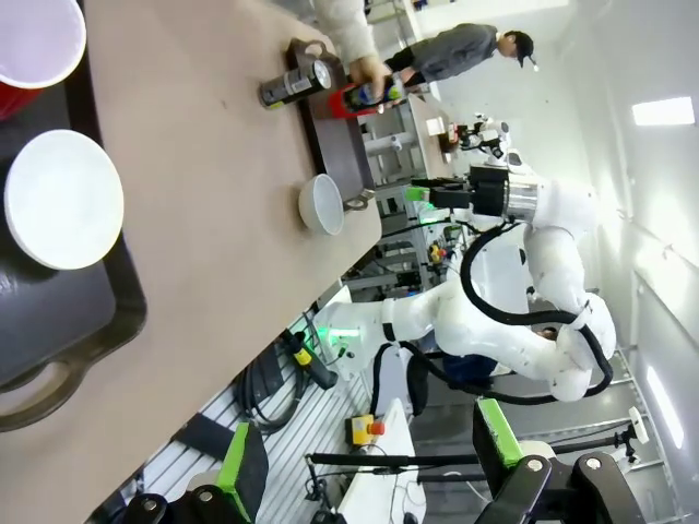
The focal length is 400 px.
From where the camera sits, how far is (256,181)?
1.918 feet

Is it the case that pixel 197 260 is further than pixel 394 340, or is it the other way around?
pixel 394 340

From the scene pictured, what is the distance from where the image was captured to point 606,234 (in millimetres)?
3828

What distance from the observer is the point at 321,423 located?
932mm

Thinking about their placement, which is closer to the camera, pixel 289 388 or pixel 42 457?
pixel 42 457

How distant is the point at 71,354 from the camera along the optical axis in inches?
10.91

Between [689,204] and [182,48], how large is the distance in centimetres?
344.6

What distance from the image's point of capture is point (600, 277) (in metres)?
4.165

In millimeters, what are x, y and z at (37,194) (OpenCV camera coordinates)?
(-259, -61, 253)

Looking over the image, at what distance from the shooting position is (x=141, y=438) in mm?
333

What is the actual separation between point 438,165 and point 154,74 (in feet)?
6.865

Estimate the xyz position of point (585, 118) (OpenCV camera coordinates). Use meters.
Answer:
(2.691, -1.701, 3.722)

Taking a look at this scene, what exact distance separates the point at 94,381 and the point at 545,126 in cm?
471.2

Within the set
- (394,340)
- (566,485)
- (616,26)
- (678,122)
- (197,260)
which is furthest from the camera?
(616,26)

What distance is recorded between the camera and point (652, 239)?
291.1cm

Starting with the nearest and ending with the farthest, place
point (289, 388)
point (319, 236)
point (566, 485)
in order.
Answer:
point (566, 485) < point (319, 236) < point (289, 388)

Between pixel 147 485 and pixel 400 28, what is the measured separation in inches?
152.11

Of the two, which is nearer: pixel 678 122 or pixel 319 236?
pixel 319 236

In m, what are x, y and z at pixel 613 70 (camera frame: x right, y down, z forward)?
(2.555, -1.913, 2.884)

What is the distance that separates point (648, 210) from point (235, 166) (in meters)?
3.816

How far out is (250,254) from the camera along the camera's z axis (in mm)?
552

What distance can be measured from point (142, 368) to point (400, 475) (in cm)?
105.0

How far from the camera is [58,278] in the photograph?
0.913 ft
